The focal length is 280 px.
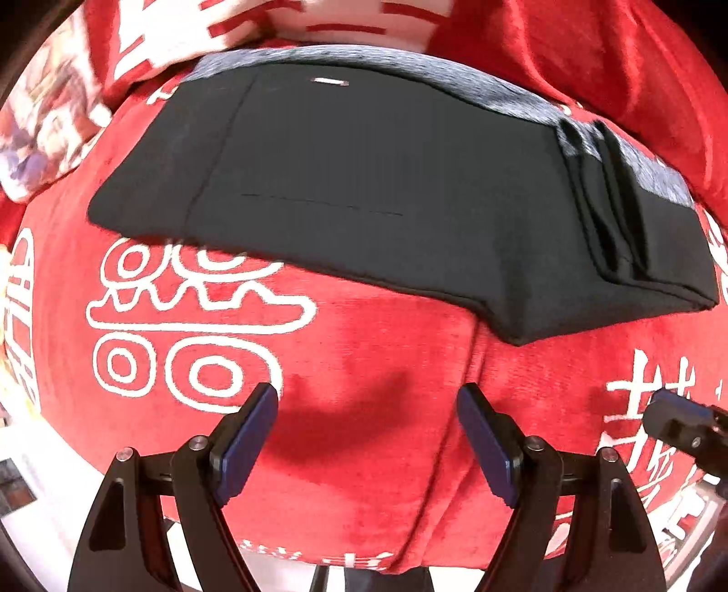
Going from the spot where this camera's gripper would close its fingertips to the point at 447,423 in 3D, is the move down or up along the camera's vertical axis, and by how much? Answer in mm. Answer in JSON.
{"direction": "down", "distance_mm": 39}

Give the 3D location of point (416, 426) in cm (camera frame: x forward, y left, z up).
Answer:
(16.5, -3.1, -7.4)

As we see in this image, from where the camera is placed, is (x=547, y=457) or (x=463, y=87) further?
(x=463, y=87)

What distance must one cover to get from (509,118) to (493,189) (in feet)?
0.35

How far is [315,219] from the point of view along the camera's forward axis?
0.548 ft

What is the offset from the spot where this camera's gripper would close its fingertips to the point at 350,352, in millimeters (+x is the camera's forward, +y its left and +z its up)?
(34, 10, 9)

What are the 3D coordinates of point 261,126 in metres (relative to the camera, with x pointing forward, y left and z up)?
(0.176, 0.083, 0.144)

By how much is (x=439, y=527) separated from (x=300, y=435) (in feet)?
0.44

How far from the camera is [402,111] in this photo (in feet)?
0.62

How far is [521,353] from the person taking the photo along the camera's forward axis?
0.17m

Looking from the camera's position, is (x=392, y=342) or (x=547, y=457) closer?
(x=547, y=457)

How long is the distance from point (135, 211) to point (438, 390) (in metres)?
0.26

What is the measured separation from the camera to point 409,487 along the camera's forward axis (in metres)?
0.16

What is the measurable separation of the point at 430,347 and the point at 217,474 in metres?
0.14

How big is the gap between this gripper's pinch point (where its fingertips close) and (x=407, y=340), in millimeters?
48

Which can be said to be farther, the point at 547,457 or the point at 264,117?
the point at 264,117

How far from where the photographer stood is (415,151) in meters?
0.18

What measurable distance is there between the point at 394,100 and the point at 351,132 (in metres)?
0.06

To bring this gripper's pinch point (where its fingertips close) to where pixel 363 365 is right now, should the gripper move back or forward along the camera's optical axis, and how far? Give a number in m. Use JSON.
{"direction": "forward", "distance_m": 0.034}

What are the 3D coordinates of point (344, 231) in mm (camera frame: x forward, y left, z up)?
(167, 14, 48)

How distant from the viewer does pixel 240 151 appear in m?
0.17

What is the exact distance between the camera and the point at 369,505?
0.534 ft

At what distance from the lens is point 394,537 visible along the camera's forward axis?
0.17m

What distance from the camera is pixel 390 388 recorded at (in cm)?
16.5

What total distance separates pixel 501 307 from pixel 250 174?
0.635ft
